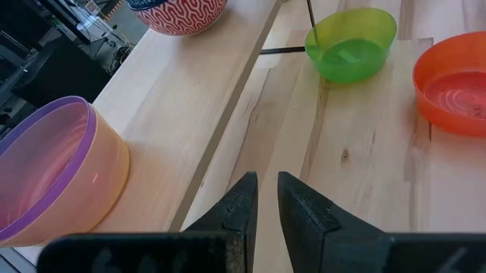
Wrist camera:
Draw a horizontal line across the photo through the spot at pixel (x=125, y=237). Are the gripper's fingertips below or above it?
The gripper's fingertips appear above the spot at pixel (x=125, y=237) in the photo.

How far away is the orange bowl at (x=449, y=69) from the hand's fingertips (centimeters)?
31.4 cm, roughly.

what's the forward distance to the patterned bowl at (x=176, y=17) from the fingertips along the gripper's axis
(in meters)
0.171 m in the pointing direction.

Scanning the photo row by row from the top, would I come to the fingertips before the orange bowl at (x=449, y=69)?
No.

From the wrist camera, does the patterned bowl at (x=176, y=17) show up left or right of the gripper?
Looks like left.

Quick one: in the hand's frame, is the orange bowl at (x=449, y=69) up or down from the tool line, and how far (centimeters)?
Go 3.4 cm up.

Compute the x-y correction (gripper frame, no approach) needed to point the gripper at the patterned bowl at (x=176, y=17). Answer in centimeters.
You'd move 7.9 cm left and 8.6 cm up.

